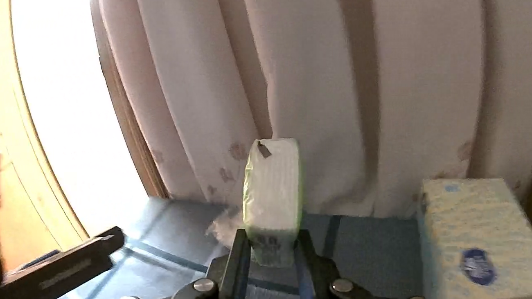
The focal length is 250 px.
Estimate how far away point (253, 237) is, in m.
0.105
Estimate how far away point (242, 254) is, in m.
0.095
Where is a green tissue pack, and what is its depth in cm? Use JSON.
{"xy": [271, 185], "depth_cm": 11.0}
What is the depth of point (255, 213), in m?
0.104
